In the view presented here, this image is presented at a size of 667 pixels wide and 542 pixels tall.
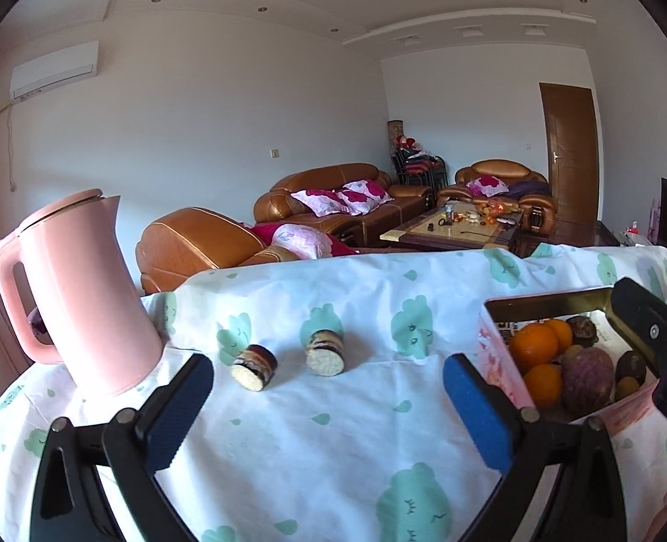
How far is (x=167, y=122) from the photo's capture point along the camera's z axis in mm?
1781

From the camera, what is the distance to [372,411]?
0.632 feet

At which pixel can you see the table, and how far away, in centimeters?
(335, 443), 16.9 centimeters

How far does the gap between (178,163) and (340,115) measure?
7.555 feet

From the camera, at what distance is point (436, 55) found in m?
3.241

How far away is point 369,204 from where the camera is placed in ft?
8.978

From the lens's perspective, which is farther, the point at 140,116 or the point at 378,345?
the point at 140,116

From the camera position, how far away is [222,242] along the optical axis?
1.097 m

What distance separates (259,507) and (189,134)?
2571 millimetres

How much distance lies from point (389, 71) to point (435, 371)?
5.142 metres

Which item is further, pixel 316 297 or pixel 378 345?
pixel 316 297

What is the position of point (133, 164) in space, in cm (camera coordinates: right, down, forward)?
(-157.1, -85.7, 164.6)

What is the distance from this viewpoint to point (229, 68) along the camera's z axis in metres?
2.060

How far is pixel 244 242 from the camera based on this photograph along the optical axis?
3.735 feet

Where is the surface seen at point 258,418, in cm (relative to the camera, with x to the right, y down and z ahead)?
(-6.0, 12.0, 19.6)

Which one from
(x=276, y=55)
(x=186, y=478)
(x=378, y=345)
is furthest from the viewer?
(x=276, y=55)

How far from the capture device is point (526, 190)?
276.5cm

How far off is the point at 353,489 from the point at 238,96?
2.958 meters

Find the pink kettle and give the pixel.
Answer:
[82, 303]
